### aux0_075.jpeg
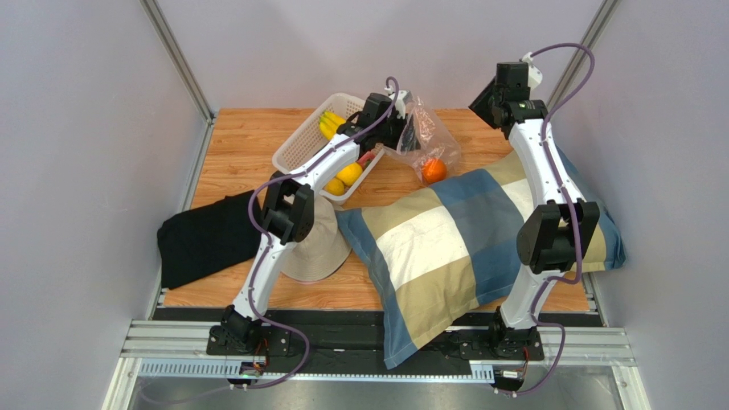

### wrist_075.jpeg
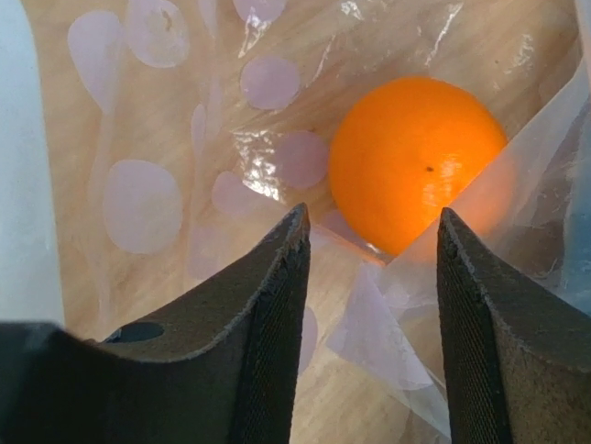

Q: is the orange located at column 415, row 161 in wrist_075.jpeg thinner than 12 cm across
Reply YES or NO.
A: YES
